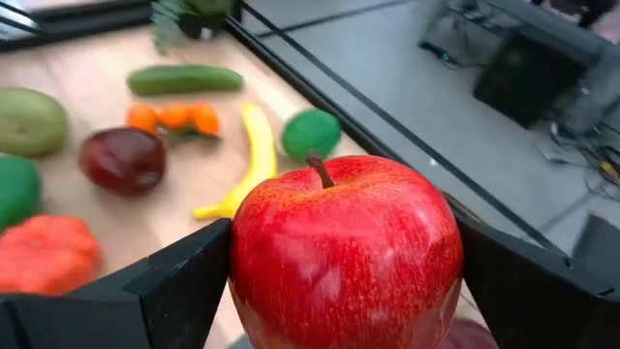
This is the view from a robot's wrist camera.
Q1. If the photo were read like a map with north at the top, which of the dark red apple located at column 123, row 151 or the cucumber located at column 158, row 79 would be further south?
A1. the dark red apple

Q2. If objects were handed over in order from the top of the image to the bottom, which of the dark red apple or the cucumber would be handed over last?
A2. the dark red apple

